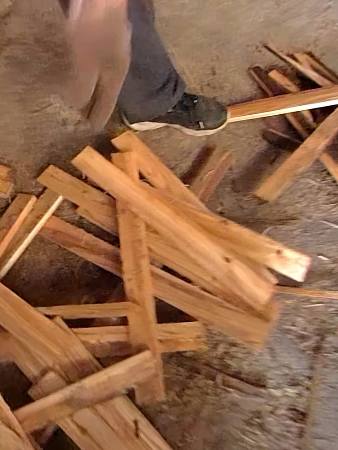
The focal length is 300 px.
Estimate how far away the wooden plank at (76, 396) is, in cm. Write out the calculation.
Endpoints: (21, 425), (155, 364)
Real size ≈ 25.2 cm
Size in the image = √((155 − 21)² + (425 − 364)²) = 147 px
Depth = focal length × real size / size in the image = 300 × 25.2 / 147 = 51.4 cm
